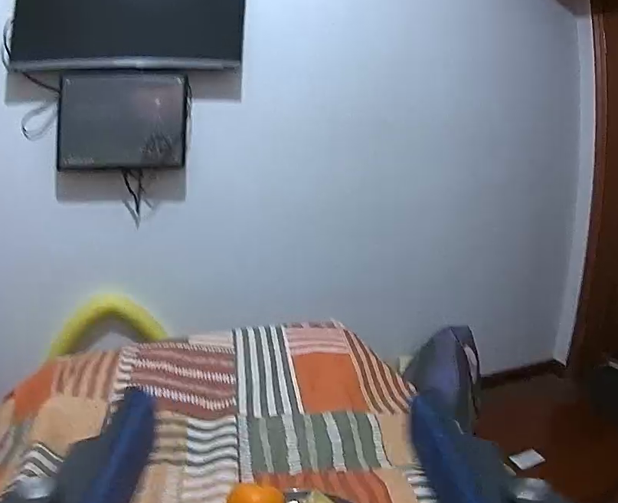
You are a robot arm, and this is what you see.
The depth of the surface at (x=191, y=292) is 1.49 meters.
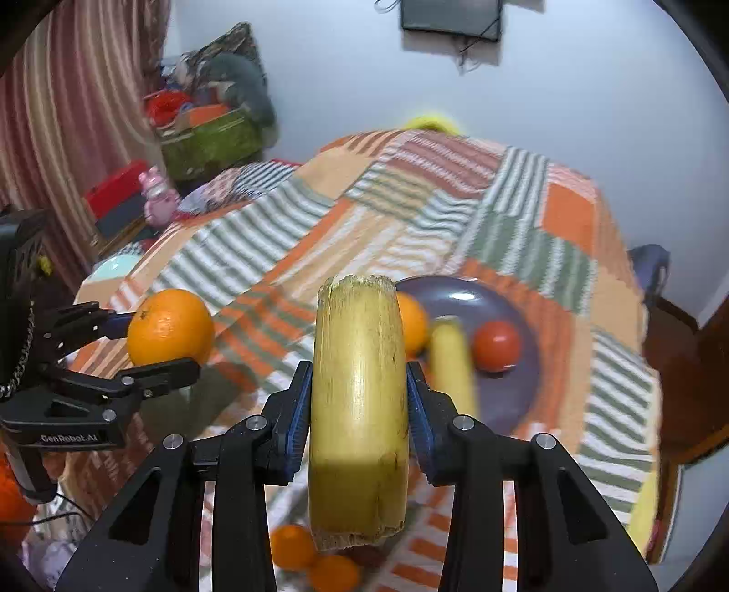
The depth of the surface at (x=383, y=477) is 0.08 meters.
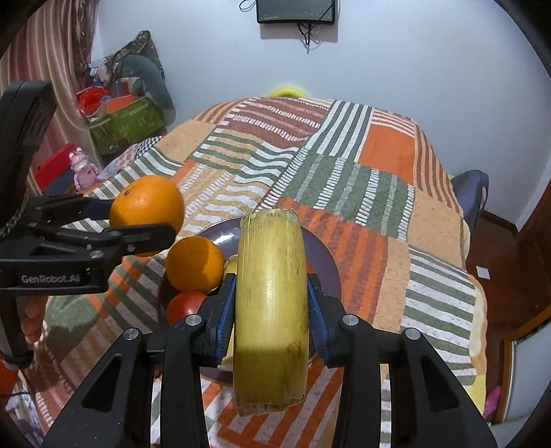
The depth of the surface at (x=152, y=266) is 0.24 meters.
